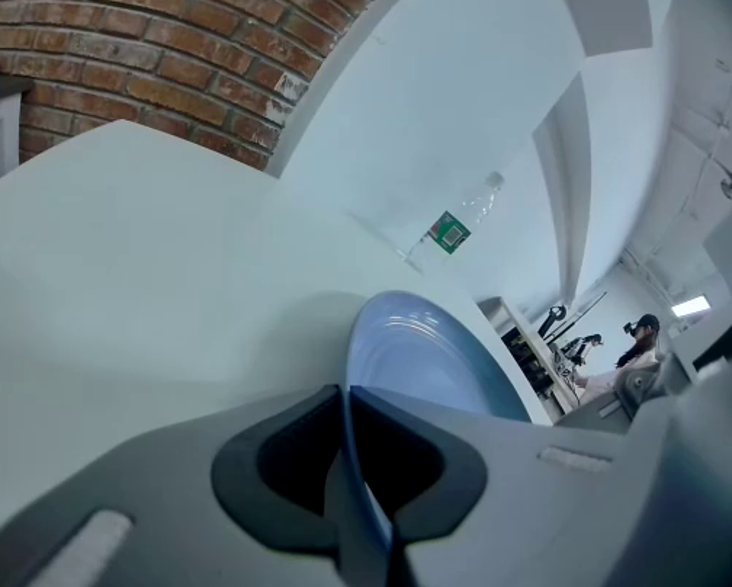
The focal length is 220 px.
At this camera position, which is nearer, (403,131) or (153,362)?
(153,362)

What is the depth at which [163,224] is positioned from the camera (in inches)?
4.58

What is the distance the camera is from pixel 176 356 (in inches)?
3.18

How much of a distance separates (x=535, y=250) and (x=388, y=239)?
1340 millimetres

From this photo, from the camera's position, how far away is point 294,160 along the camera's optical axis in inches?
11.61

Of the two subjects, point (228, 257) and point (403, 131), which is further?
point (403, 131)

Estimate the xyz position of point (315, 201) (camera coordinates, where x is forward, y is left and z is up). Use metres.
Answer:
(0.339, 0.082, 0.154)

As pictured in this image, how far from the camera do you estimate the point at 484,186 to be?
0.347 metres

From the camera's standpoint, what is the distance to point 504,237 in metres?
1.018

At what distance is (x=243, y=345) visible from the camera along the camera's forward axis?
0.364ft

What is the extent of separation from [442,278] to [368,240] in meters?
0.243

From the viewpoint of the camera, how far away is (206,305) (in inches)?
4.29

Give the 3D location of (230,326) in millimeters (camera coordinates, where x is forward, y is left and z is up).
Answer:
(112, 78, -20)

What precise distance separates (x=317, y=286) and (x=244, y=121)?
0.443 meters

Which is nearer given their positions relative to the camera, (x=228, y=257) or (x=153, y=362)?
(x=153, y=362)

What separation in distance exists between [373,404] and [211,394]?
75mm

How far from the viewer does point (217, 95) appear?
11.04 inches
